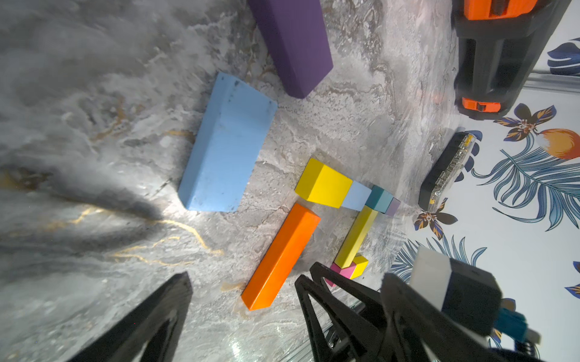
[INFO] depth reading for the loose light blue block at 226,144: 9.5 centimeters
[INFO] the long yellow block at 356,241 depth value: 28.0 centimeters
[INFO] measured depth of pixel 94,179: 7.9 centimeters
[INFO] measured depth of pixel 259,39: 10.0 centimeters
